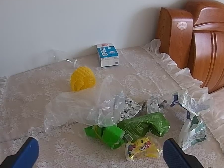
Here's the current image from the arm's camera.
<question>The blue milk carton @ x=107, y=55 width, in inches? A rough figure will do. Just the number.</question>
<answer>3</answer>
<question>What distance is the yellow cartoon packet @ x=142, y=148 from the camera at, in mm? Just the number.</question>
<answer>291</answer>
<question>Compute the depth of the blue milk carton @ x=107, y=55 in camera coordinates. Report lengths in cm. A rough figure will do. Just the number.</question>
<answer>51</answer>
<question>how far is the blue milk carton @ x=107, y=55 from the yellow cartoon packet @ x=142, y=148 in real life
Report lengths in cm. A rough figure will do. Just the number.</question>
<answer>34</answer>
